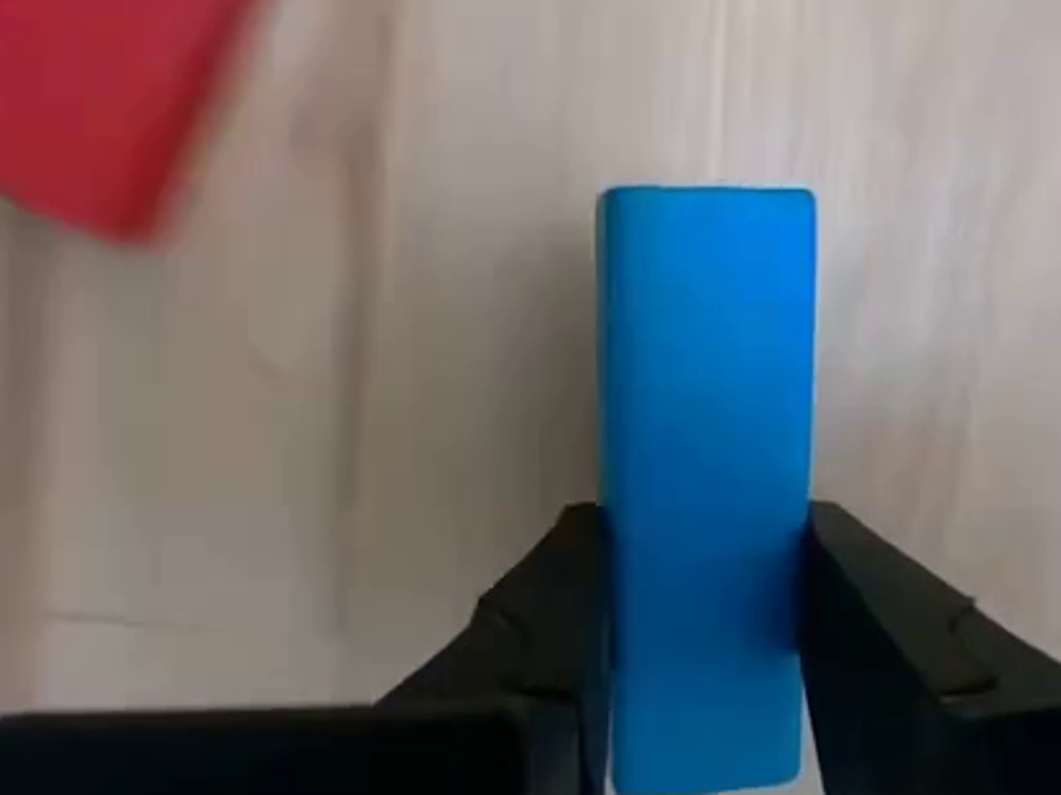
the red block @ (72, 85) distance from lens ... 10 centimetres
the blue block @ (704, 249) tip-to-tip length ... 7 centimetres
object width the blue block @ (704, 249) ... 2 centimetres
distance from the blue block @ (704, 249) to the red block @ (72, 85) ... 8 centimetres
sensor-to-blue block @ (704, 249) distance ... 9 centimetres
